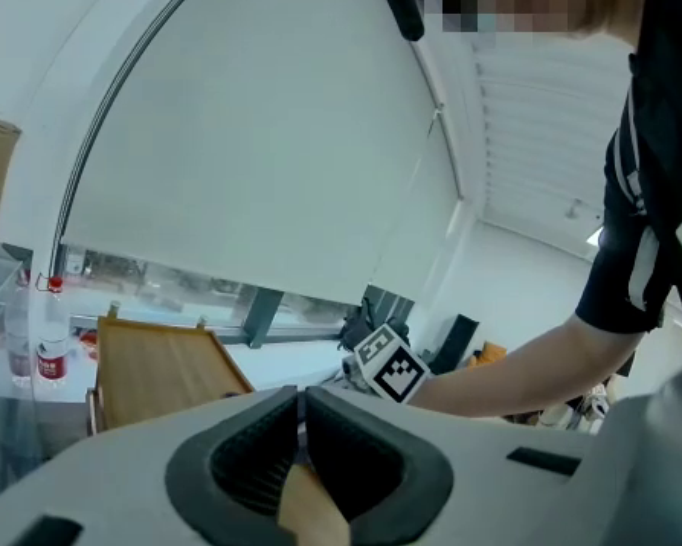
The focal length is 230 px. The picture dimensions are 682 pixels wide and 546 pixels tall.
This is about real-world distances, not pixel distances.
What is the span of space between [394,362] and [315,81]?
1.06 m

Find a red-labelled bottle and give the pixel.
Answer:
(51, 353)

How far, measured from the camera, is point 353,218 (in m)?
1.34

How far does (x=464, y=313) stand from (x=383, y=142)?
3211 millimetres

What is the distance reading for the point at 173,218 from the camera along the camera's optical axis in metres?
0.59

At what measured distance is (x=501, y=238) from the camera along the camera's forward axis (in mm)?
3650

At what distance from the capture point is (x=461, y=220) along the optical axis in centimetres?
336.1

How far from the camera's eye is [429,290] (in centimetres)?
338.7

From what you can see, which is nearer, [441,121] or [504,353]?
[441,121]

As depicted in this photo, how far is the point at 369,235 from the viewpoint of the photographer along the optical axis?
61.11 inches

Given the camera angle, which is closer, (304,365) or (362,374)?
(362,374)

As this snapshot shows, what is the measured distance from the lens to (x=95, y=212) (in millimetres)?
397

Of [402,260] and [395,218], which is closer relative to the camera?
[395,218]

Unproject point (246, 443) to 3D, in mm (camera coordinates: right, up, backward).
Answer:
(-29, -57, -61)

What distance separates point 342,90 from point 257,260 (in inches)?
35.17

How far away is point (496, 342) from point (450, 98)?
3359 millimetres

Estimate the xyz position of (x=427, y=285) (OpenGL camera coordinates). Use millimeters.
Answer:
(1292, -190, -3407)

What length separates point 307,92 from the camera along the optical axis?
795 mm
